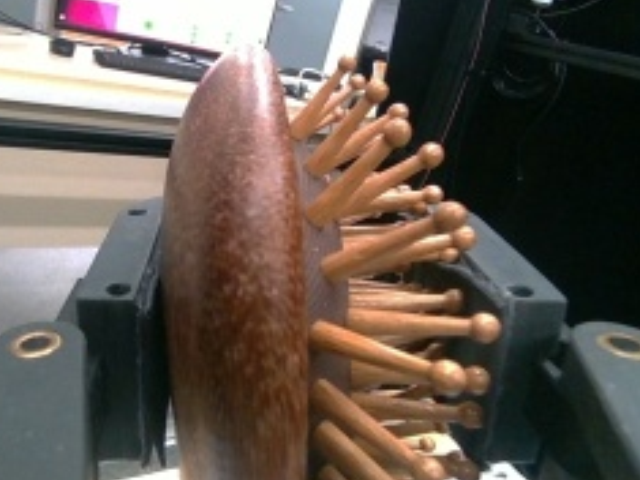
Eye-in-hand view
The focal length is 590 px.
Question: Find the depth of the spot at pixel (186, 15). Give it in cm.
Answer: About 156.9 cm from the camera.

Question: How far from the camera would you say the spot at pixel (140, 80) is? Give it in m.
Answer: Maybe 1.327 m.

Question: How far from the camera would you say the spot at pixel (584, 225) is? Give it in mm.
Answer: Looks like 1364 mm.

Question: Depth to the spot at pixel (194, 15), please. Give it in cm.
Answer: Its depth is about 158.1 cm.

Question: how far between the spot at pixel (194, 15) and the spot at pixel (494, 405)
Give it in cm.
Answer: approx 167.0 cm

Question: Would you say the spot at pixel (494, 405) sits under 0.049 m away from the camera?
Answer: No.

